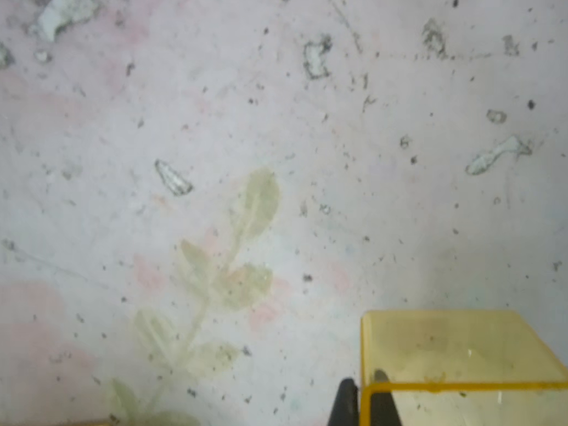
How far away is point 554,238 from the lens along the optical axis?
114 millimetres

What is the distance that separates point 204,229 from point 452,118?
0.307 ft

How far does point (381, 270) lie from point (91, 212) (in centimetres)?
10.6

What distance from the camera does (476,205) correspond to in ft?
0.38

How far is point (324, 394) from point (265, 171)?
0.09 metres

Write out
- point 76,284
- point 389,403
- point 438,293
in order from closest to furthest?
1. point 389,403
2. point 438,293
3. point 76,284

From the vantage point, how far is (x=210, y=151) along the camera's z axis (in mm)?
133

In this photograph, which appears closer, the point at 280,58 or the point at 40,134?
the point at 280,58

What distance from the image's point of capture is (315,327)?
0.14 metres

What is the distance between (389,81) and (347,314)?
0.08 meters

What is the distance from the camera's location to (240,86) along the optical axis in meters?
0.12

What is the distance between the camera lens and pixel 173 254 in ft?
0.48

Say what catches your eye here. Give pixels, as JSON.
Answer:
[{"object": "clear yellow tray", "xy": [468, 414]}]

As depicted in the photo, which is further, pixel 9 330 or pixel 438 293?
pixel 9 330

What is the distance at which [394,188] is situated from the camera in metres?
0.12

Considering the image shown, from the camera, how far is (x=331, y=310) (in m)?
0.14

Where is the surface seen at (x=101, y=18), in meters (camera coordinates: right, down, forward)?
(-0.058, -0.059, 0.130)

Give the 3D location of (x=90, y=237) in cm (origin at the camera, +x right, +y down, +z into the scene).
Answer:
(-6.8, 0.8, 15.2)
